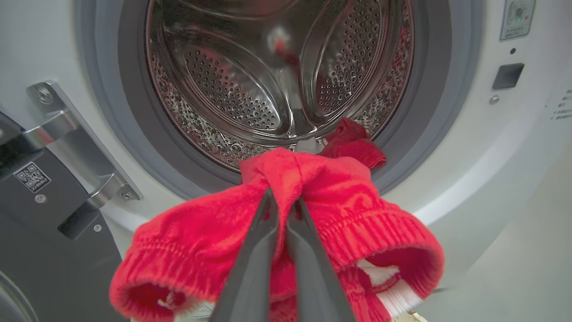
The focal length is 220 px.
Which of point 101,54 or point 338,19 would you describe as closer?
point 101,54

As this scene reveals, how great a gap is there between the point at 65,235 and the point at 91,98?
0.121 m

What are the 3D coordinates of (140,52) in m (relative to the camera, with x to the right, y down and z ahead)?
(-0.139, -0.113, 0.200)

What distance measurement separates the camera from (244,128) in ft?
1.943

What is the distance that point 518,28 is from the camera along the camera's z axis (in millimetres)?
138

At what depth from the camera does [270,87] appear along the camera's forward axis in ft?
1.736

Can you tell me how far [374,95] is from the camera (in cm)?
49.5

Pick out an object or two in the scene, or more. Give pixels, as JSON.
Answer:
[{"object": "hanging red garment", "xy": [285, 174]}]

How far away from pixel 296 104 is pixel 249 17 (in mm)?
216

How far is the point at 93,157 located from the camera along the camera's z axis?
0.693 ft

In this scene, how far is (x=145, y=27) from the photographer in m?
0.199

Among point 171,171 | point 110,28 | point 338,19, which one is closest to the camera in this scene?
point 110,28

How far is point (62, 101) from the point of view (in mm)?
173

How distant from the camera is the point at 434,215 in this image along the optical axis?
0.253 metres

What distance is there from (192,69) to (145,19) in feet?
1.075

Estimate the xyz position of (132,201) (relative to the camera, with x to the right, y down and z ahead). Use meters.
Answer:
(-0.177, 0.034, 0.245)

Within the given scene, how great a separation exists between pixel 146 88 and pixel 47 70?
0.075 m
